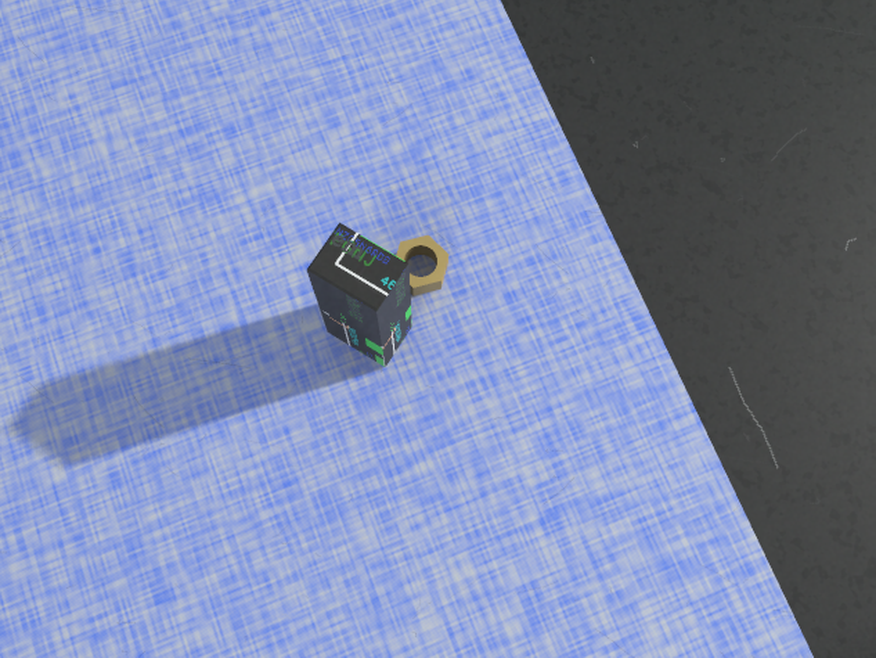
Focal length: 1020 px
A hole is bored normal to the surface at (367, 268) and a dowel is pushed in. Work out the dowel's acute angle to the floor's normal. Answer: approximately 0°
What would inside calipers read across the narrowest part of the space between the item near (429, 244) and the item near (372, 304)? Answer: approximately 0.4 inches
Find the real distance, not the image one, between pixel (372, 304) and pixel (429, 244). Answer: approximately 3.1 inches
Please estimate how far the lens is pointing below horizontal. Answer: approximately 74°
